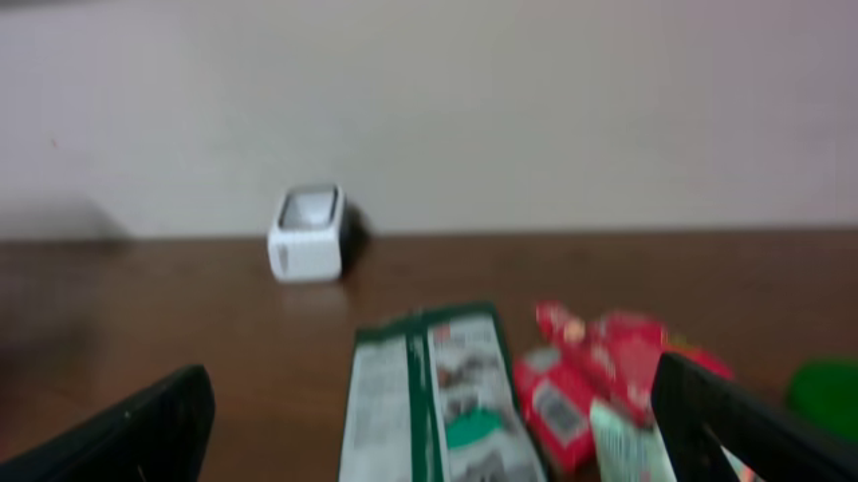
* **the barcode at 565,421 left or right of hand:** Right
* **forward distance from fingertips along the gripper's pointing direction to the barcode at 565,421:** 0.14 meters
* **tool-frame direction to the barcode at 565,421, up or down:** Down
